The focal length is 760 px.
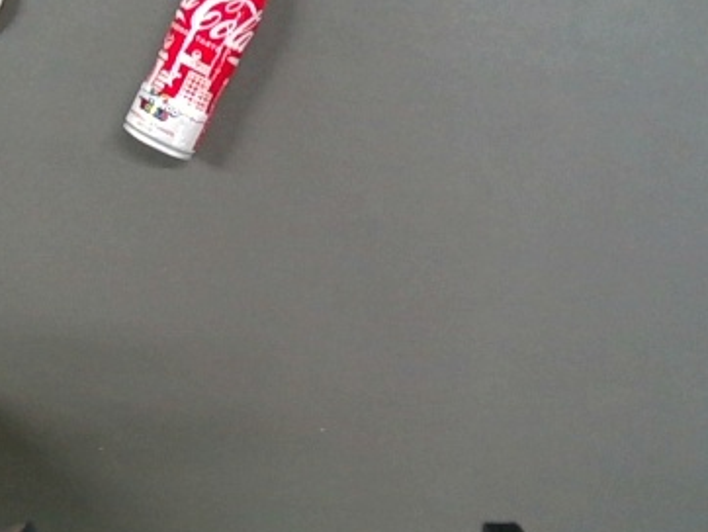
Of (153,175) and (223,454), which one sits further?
(223,454)

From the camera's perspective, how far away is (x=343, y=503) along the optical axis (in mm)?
609

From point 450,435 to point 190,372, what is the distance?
211 millimetres

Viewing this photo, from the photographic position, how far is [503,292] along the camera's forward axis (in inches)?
22.85

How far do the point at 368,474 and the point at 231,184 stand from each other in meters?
0.25

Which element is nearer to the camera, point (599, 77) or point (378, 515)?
point (599, 77)

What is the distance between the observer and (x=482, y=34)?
0.54 meters

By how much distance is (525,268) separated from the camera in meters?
0.58

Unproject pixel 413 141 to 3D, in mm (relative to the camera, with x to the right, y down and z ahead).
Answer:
(43, -91, 557)

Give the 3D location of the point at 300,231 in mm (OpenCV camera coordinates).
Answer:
(-41, -26, 566)

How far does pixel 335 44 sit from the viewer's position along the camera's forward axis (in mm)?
542

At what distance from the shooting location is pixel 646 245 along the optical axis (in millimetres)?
578

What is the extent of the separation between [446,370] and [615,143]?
209 millimetres

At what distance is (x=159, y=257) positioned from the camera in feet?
1.85

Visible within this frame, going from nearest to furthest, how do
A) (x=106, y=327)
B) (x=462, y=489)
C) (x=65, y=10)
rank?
(x=65, y=10) → (x=106, y=327) → (x=462, y=489)

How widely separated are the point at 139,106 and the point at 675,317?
42.6 cm

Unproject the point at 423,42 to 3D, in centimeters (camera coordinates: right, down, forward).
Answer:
(4.9, -15.9, 54.4)

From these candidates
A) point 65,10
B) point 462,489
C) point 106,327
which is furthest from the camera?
point 462,489

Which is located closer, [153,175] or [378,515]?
[153,175]

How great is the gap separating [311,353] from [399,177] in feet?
0.49

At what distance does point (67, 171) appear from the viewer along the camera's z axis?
55.0cm

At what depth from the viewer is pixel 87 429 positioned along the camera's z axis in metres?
0.59

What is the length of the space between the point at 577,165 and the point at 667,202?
73 millimetres
